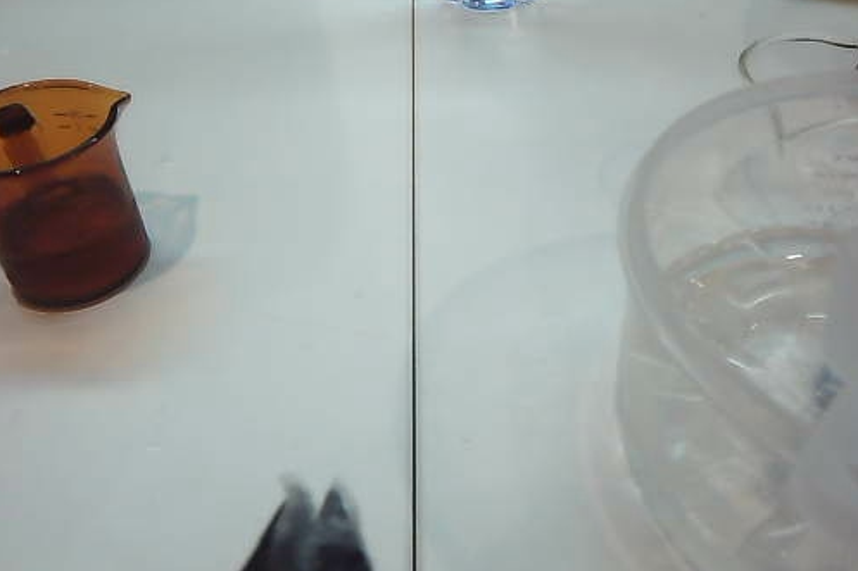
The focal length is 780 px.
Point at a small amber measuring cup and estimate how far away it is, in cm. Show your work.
Location: (47, 202)
Edges: (13, 86), (45, 311)
Span in the image = sqrt((45 - 13)^2 + (311 - 86)^2) = 227 px
True span: about 8.0 cm
Depth = focal length * true span / span in the image = 780 * 8.0 / 227 = 27.5 cm
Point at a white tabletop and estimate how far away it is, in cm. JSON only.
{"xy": [263, 356], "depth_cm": 25.7}
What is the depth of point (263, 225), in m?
0.309
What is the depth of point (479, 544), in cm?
20.4
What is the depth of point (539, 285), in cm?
27.4
